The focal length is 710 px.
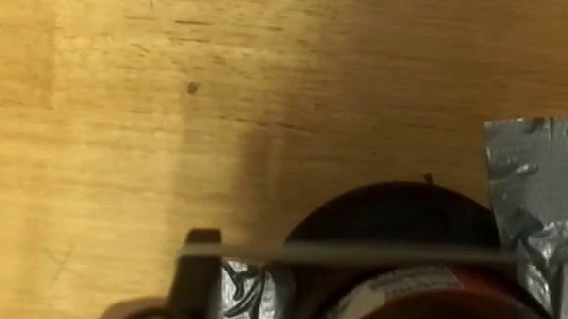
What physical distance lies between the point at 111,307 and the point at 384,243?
108mm

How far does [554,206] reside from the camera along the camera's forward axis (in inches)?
10.27

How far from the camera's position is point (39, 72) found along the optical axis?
0.267m

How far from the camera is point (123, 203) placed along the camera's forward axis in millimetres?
270

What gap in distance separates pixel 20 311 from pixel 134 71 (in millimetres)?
104

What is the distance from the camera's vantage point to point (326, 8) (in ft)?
0.853

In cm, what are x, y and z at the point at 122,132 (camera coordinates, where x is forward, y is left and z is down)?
(26.8, 6.1, -1.0)

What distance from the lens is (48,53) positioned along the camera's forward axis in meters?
0.266

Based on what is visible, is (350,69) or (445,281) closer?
(445,281)

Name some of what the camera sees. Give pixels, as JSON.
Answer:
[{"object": "pale rubber band", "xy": [400, 252]}]

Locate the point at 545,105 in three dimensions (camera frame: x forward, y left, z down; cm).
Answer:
(25.9, -9.5, -2.0)

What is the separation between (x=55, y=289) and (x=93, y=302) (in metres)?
0.015

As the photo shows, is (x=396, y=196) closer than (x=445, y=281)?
No

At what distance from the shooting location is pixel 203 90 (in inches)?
10.42

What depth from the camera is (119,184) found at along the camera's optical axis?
0.885 feet

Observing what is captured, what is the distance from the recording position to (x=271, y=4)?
0.855 feet

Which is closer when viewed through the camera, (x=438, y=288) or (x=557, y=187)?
(x=438, y=288)

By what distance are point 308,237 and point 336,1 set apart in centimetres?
8.7
